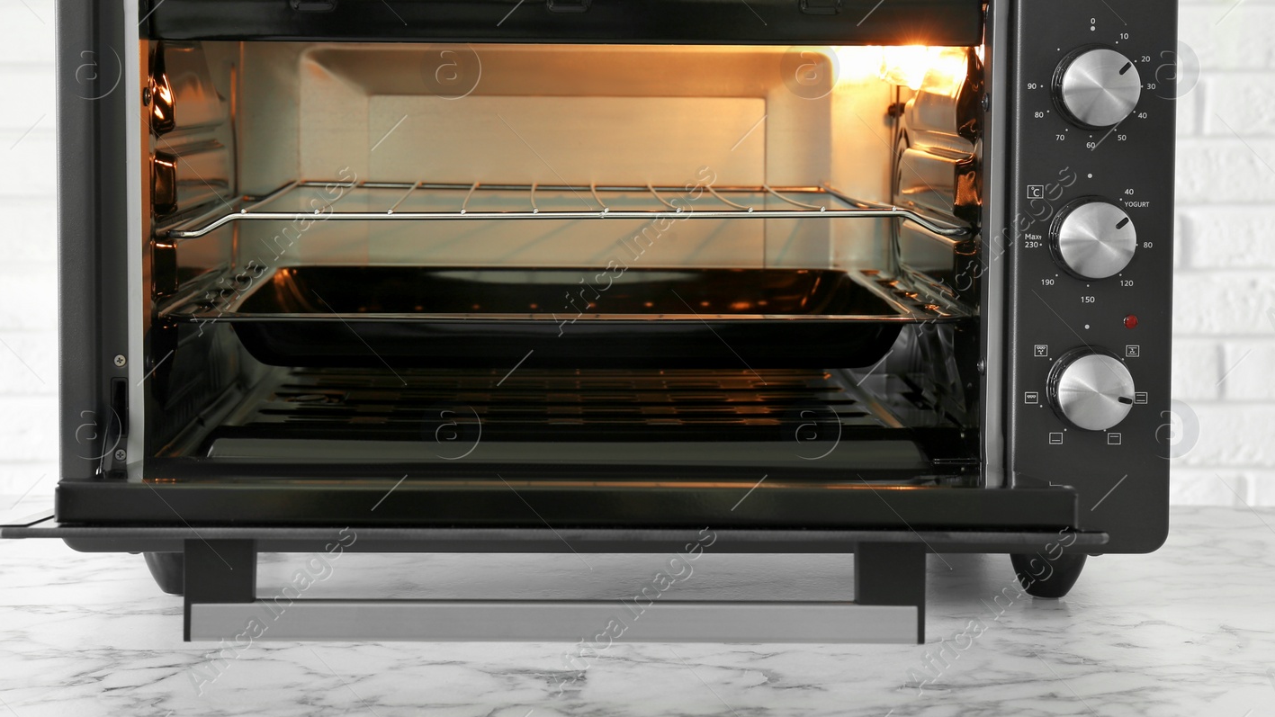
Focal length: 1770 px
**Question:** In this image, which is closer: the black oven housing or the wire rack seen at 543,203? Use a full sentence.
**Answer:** Between the wire rack seen at 543,203 and the black oven housing, the nearer to the camera turns out to be the black oven housing.

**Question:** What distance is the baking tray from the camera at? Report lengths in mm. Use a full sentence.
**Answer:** The z-distance from the camera to the baking tray is 842 millimeters.

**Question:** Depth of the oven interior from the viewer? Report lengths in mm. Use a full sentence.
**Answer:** Seen from the camera, the oven interior lies at a depth of 929 millimeters.

